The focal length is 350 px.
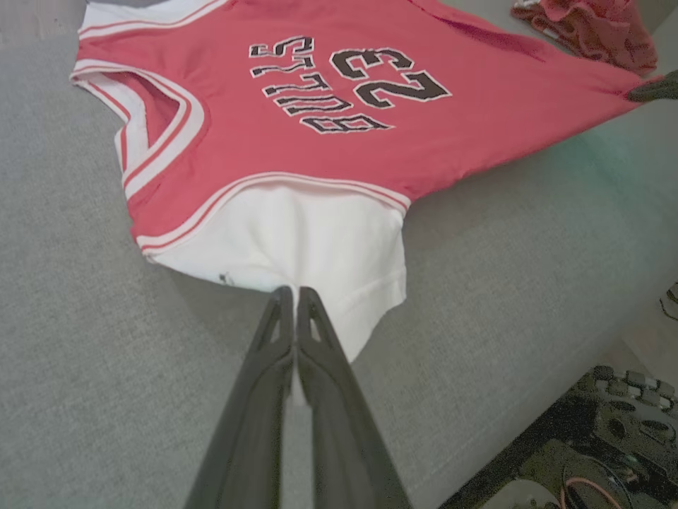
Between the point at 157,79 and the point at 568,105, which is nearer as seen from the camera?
the point at 157,79

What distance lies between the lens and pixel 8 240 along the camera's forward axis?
0.607ft

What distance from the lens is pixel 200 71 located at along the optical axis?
0.283 m

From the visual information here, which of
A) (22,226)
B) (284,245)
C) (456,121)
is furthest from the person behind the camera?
(456,121)

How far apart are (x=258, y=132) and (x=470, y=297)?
193 millimetres

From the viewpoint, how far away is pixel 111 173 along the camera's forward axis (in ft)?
0.725

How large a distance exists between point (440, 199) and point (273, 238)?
0.566ft

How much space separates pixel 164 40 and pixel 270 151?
0.540 ft

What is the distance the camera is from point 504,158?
0.275 metres

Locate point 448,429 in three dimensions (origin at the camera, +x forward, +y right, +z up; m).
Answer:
(0.209, 0.065, -0.104)

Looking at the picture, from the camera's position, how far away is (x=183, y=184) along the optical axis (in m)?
0.212

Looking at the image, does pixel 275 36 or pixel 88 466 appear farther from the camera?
pixel 275 36

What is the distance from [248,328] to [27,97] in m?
0.261

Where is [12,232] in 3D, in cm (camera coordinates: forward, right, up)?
(18.8, -20.4, 1.4)

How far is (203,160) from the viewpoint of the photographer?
0.227 metres

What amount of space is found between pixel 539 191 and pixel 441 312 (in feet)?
0.514

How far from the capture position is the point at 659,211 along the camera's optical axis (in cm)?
35.6

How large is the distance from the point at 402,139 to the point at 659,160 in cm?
31.1

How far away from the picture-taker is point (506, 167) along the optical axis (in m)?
0.316

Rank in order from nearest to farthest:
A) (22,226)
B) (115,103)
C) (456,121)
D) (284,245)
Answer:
(284,245) < (22,226) < (115,103) < (456,121)

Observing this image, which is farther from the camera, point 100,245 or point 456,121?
point 456,121

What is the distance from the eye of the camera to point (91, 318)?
17.8cm

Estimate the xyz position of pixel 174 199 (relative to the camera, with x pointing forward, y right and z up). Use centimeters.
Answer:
(20.4, -10.2, 3.5)
